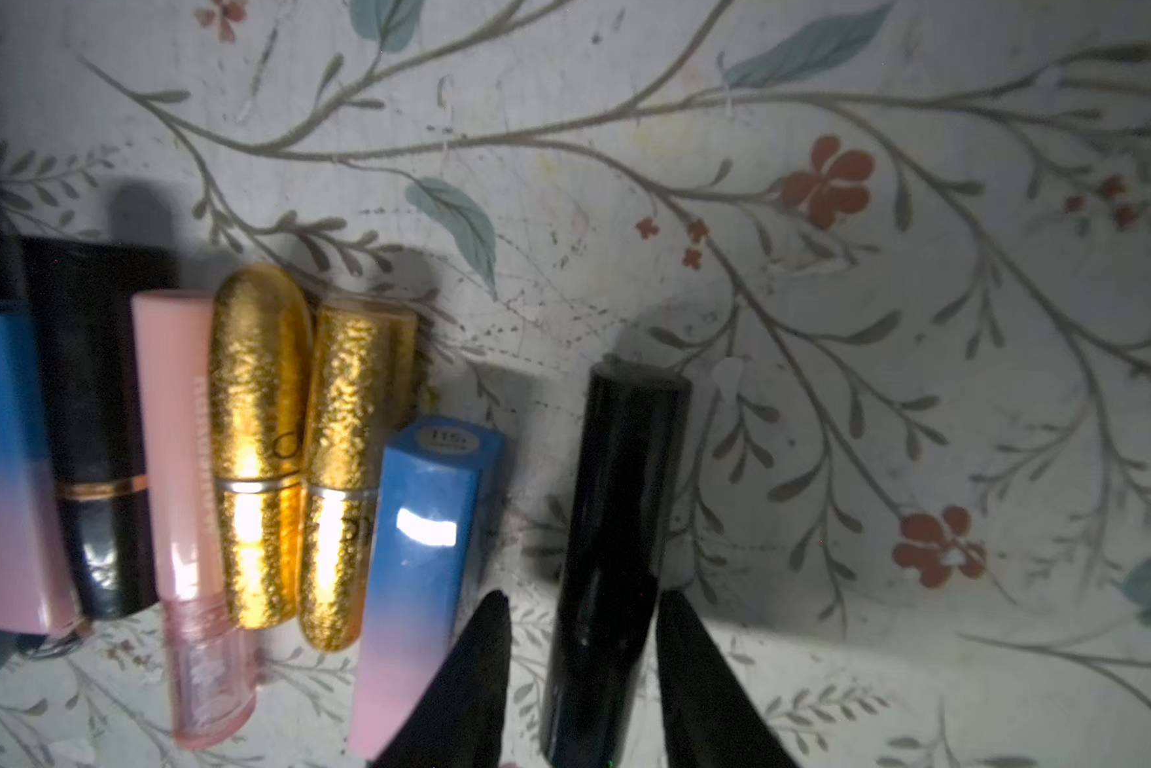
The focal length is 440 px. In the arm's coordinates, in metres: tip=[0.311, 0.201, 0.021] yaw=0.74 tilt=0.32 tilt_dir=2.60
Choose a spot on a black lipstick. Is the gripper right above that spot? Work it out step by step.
Black lipstick: at (613, 513)
Spot straight below the gripper: (592, 618)
Error right in the picture ≈ 0.004 m
Error up in the picture ≈ 0.027 m
Picture right, in the arm's axes = (cos(yaw), sin(yaw)) = (cos(0.74), sin(0.74)) = (0.738, 0.674)
Picture up, in the arm's axes = (-sin(yaw), cos(yaw)) = (-0.674, 0.738)
Move = error right × picture right + error up × picture up = 0.004 × (0.738, 0.674) + 0.027 × (-0.674, 0.738) = (-0.015, 0.023) m
Goal = tip + move = (0.311, 0.201) + (-0.015, 0.023) = (0.296, 0.224) m
Distance to move = √((-0.015)² + 0.023²) = 0.027 m
Lined up (within 0.02 m)? 0.027 ≥ 0.02, so no
